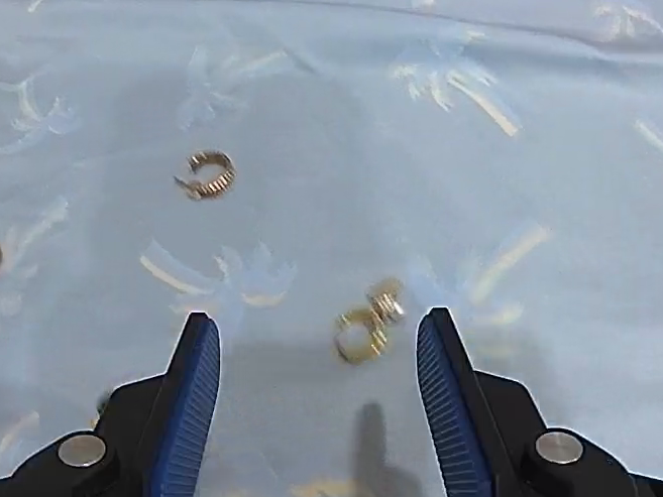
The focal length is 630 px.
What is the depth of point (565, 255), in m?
0.18
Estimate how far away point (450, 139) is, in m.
0.22
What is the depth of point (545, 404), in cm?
15.4
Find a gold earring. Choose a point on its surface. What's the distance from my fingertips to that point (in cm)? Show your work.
Where the fingertips would meet: at (322, 349), depth ≈ 12.9 cm
Gold earring: at (370, 323), depth ≈ 17.8 cm
Forward = object depth - fingertip depth = 17.8 - 12.9 = 4.9 cm
Right of the fingertips ≈ 1.4 cm
Down from the fingertips ≈ 0.6 cm
Straight-line distance = sqrt(forward^2 + right^2 + down^2) = sqrt(4.9^2 + 1.4^2 + 0.6^2) = 5.1 cm
